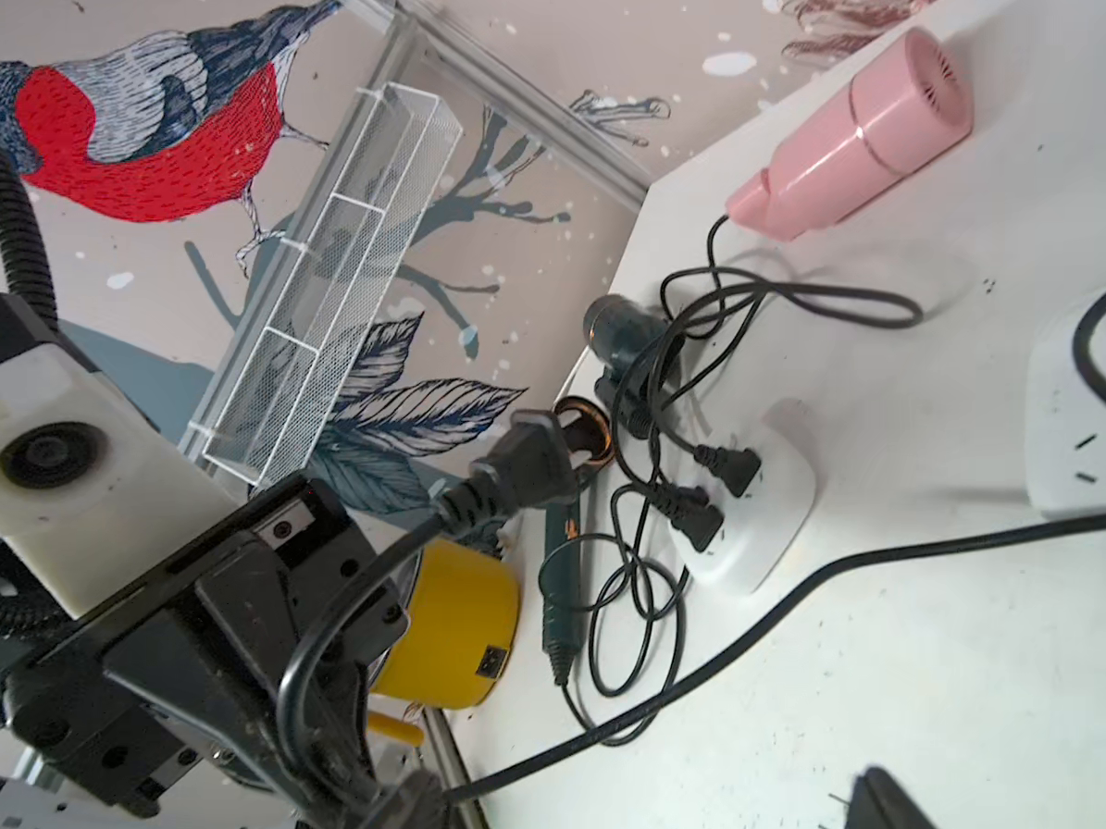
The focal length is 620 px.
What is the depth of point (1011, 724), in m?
0.242
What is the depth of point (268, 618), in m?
0.183
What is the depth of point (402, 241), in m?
0.714
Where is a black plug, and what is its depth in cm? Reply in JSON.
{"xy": [733, 464], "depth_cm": 37.9}
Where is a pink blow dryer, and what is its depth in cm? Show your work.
Pixel: (887, 125)
Edge pixels: (818, 111), (884, 189)
Apparent span = √((884 - 818)² + (189 - 111)²) = 102 px
True span ≈ 6.4 cm
Distance = focal length · true span / apparent span = 620 · 6.4 / 102 = 38.9 cm
